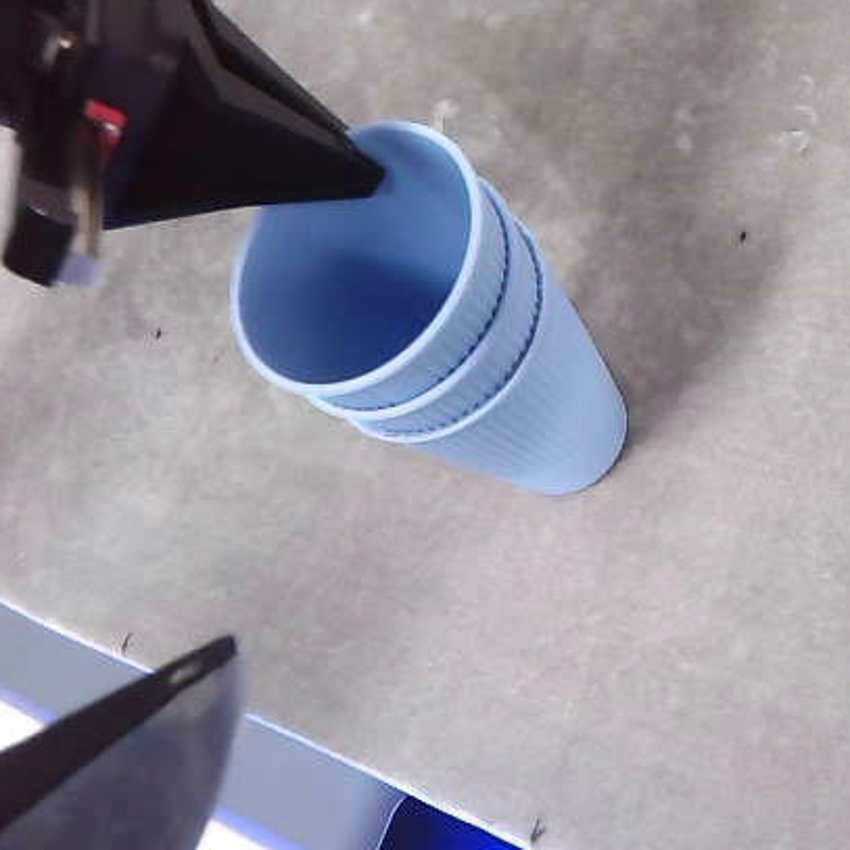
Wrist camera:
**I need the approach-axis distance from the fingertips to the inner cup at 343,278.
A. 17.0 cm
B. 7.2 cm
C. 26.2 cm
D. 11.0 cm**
A

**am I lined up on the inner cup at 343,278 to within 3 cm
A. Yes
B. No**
B

